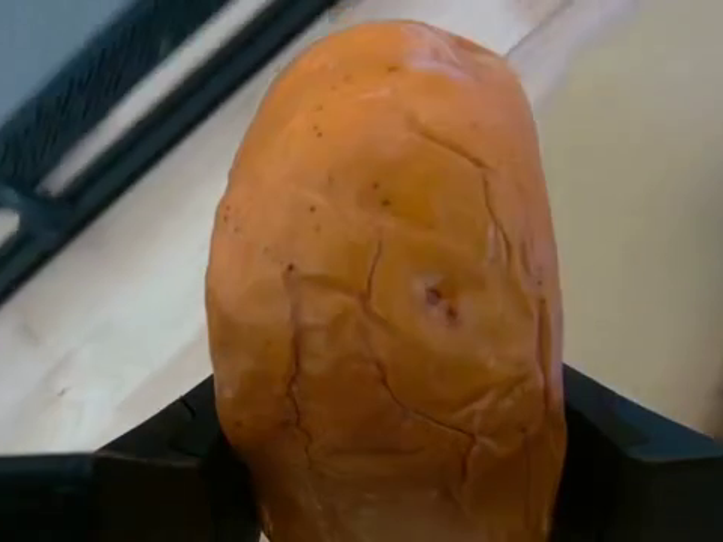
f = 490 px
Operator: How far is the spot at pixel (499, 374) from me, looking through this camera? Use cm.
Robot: Close to 6.3 cm.
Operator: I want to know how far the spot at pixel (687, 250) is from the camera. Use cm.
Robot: It's about 29.3 cm away.
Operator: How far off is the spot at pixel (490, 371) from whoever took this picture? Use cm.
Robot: It's 6.2 cm away.
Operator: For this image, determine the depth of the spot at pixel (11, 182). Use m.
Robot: 0.267 m or so.
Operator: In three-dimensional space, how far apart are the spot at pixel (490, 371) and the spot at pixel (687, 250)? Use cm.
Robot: 28.9 cm
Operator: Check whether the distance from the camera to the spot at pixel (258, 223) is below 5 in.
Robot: Yes
